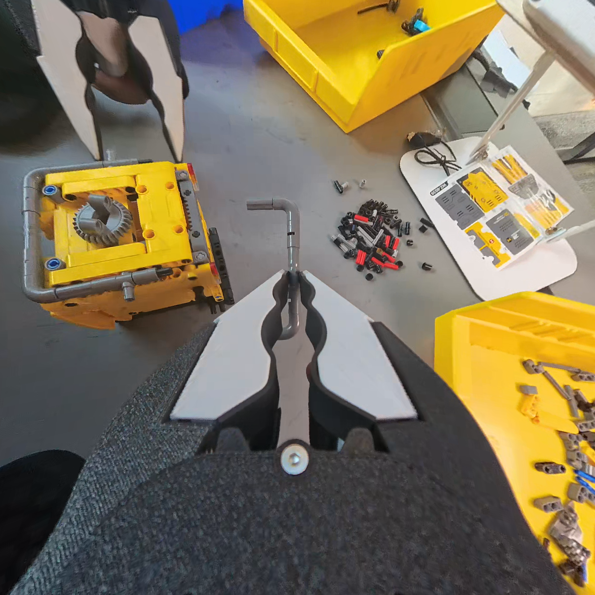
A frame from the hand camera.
**Question:** How far is the grey bent tube @ 291,238 from me, looking through this camera? In centimetres, please. Tell me briefly.
**Answer:** The camera is separated from the grey bent tube @ 291,238 by 14.9 cm.

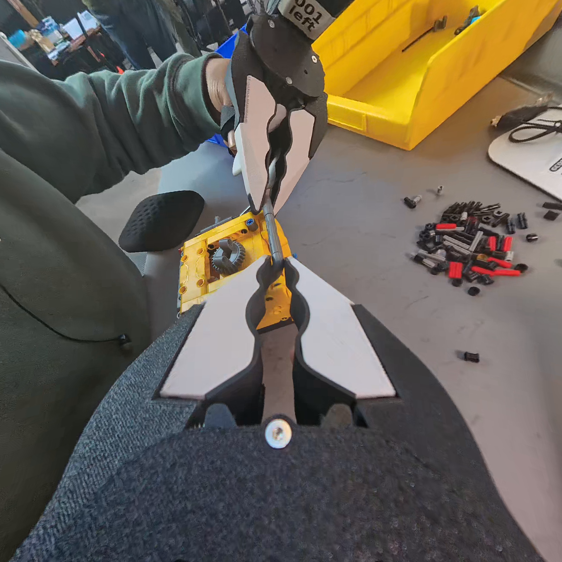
**Question:** How far is the grey bent rod @ 272,237 from me, looking through this camera? In centimetres, please. Tell me briefly.
**Answer:** The camera is separated from the grey bent rod @ 272,237 by 15.8 cm.

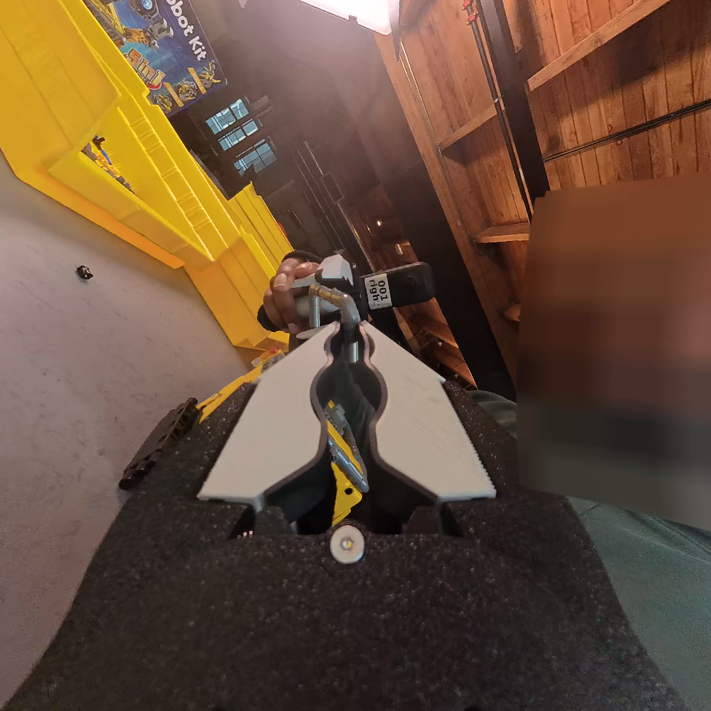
**Question:** How far is the bent grey metal-look tube @ 338,304 from me, looking through this camera? In centimetres, please. Tell me briefly.
**Answer:** The camera is separated from the bent grey metal-look tube @ 338,304 by 14.4 cm.

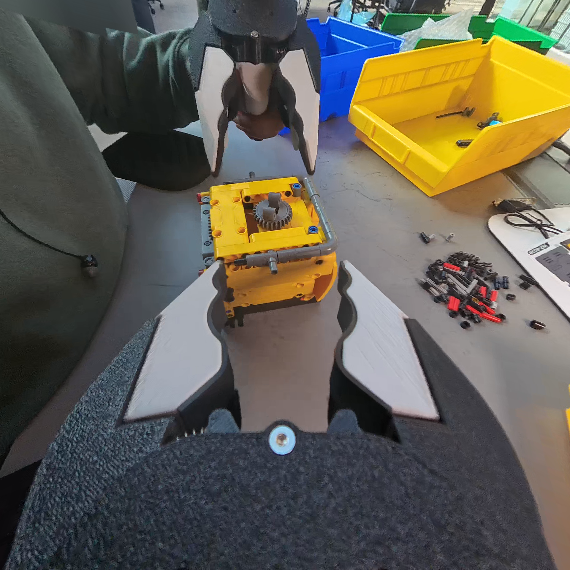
**Question:** How far is point 20,197 from me, looking through this camera? In centimetres, please. Tell me briefly.
**Answer:** The camera is separated from point 20,197 by 17.5 cm.

